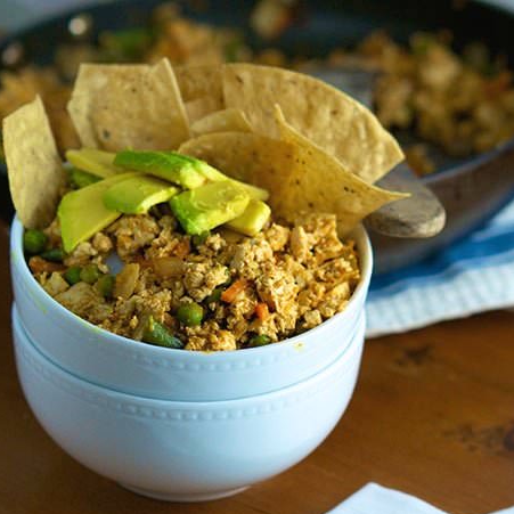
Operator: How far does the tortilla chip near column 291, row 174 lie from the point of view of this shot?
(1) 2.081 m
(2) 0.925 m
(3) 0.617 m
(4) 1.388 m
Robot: (3) 0.617 m
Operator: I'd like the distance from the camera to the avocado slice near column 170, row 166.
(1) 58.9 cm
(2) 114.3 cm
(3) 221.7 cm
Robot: (1) 58.9 cm
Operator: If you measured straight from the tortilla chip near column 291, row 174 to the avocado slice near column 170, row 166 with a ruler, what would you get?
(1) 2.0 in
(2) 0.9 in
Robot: (1) 2.0 in
